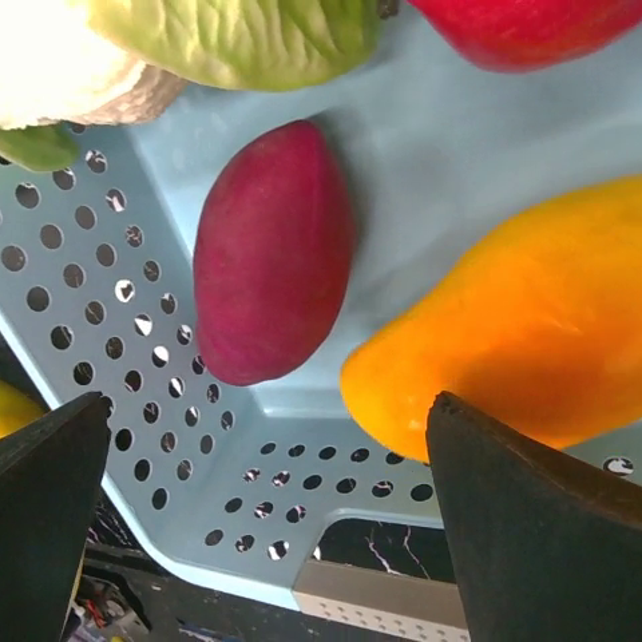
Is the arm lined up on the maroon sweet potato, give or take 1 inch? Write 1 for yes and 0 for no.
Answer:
1
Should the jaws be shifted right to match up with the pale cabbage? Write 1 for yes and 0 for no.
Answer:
0
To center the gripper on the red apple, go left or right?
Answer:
I'd say right.
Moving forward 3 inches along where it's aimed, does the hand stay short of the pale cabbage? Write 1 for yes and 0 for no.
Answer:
0
